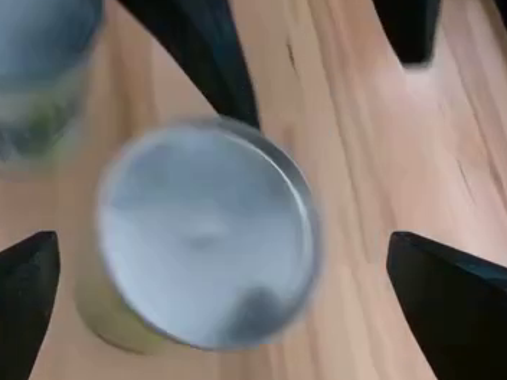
**Question:** From where this photo was taken, how far away is the can at 6,6? Use mm.
**Answer:** Roughly 162 mm

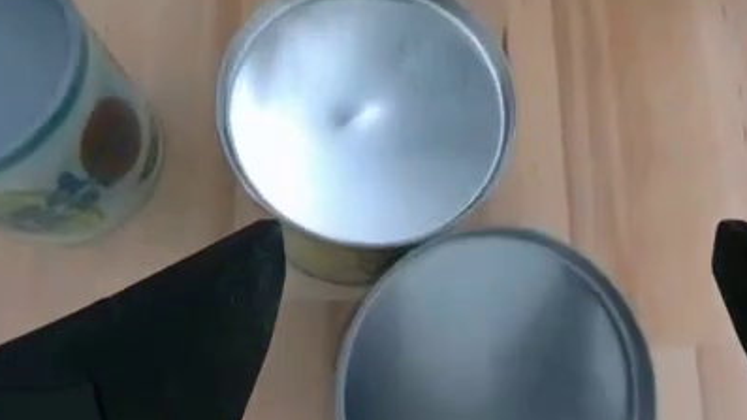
**Question:** From where this photo was taken, how far away is the grey-topped can at 495,381? Use mm.
**Answer:** Roughly 130 mm

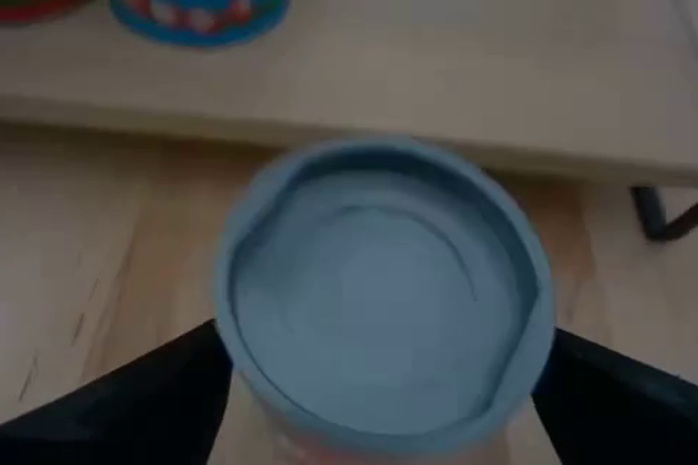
**Question:** From where this photo was taken, how far away is the multicoloured can at 202,31? Use mm.
**Answer:** Roughly 155 mm

